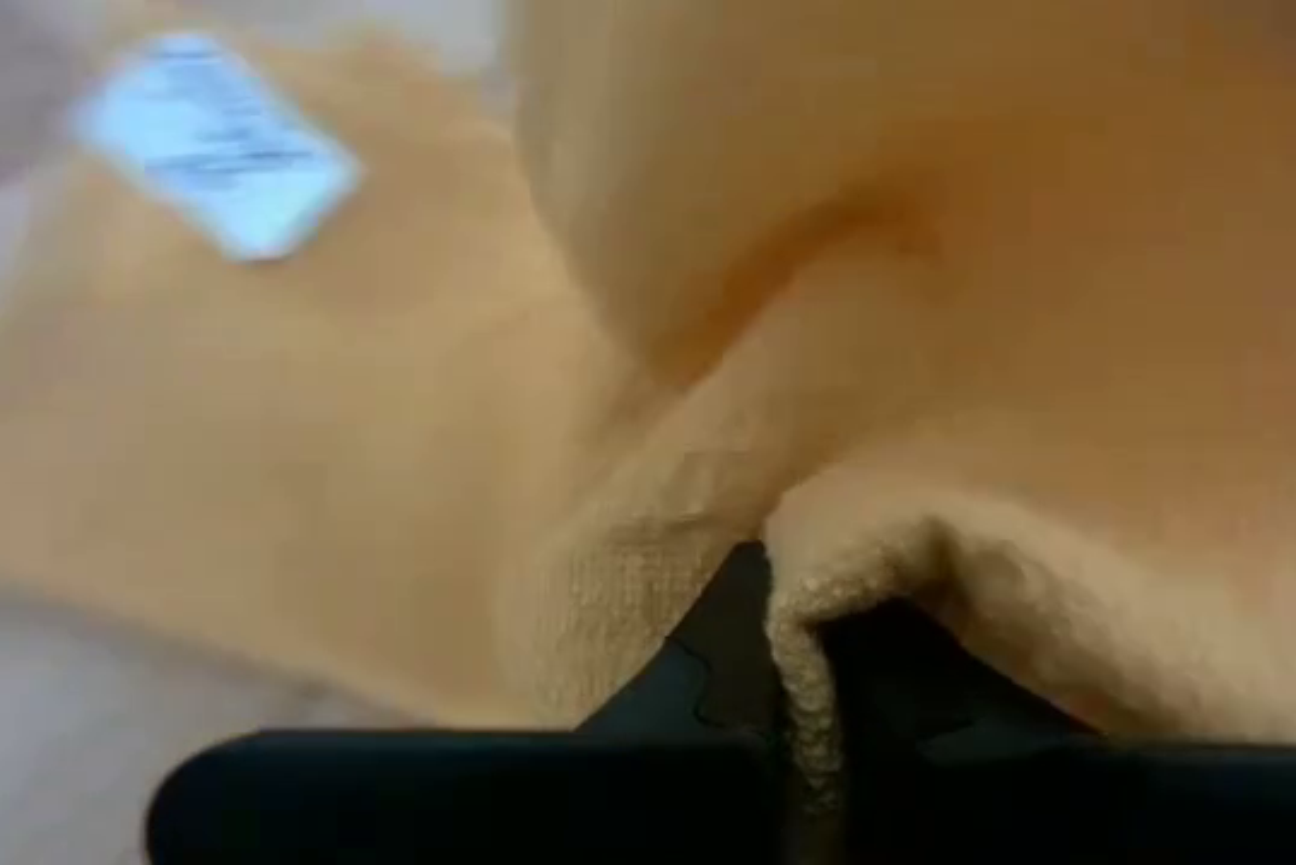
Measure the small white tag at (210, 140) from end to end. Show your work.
Real span ≈ 6.8 cm
Edges: (125, 67), (313, 229)
Span in pixels = √((313 - 125)² + (229 - 67)²) = 248 px
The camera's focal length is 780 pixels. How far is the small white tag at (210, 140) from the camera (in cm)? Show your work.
Distance = focal length × real span / span in pixels = 780 × 6.8 / 248 = 21.4 cm
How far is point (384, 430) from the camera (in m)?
0.189
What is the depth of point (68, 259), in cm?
19.0
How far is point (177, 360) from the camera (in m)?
0.188
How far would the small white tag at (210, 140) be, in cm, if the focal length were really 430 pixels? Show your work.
Distance = focal length × real span / span in pixels = 430 × 6.8 / 248 = 11.8 cm
